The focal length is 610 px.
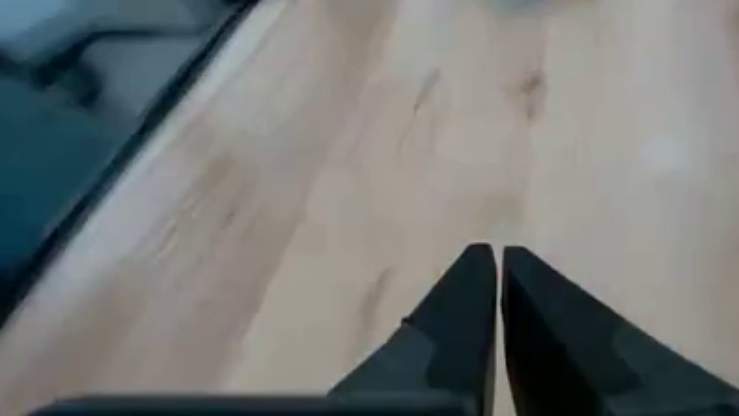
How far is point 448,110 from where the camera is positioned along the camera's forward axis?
0.895ft

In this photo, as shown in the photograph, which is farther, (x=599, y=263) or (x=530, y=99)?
(x=530, y=99)

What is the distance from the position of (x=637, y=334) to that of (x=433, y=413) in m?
0.04

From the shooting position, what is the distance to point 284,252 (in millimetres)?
238

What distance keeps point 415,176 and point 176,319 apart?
0.10 m

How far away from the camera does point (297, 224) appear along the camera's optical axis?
0.25 m

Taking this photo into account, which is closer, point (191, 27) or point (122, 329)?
point (122, 329)

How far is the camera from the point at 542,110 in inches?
10.17

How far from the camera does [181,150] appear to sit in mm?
298

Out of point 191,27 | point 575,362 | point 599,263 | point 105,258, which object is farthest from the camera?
point 191,27

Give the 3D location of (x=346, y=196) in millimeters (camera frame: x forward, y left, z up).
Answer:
(250, 9, 5)

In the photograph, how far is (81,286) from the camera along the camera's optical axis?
251 mm

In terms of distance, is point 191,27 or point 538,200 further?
point 191,27

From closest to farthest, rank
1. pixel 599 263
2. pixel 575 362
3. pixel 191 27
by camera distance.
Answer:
pixel 575 362 < pixel 599 263 < pixel 191 27

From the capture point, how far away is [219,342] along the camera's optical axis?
217 millimetres

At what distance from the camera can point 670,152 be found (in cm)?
22.5

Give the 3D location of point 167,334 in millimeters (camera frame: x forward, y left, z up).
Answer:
(224, 70, -44)

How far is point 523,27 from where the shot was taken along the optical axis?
1.000ft

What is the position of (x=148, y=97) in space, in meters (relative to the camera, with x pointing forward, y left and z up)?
(0.333, 0.116, 0.059)

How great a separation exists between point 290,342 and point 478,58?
0.549ft

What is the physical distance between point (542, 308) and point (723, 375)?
4.89 inches

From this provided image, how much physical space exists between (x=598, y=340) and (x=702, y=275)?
0.15m

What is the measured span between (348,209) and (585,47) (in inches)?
5.67
